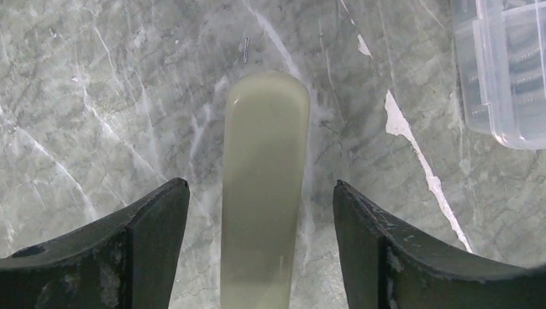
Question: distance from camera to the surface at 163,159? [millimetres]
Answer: Around 178 mm.

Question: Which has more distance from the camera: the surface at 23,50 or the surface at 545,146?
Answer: The surface at 23,50 is farther.

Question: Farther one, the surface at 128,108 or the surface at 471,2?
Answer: Looks like the surface at 128,108.

